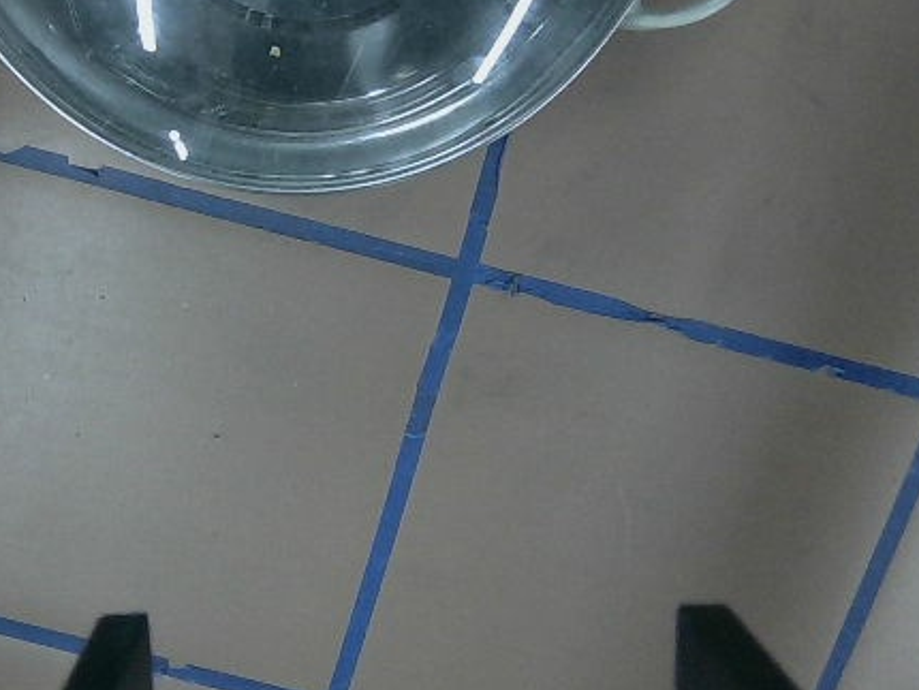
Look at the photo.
**Question:** The lid near <289, 7>: still ahead of the fingertips after they advance 50 centimetres in the direction they face? Reply YES or NO.
**Answer:** NO

**Question:** Would you say the end effector should go up or down, in its camera view, to point directly at the lid near <289, 7>?
**Answer:** up

**Question:** What lateral offset separates the lid near <289, 7> from the gripper's fingertips?
**Answer:** left by 3.1 centimetres

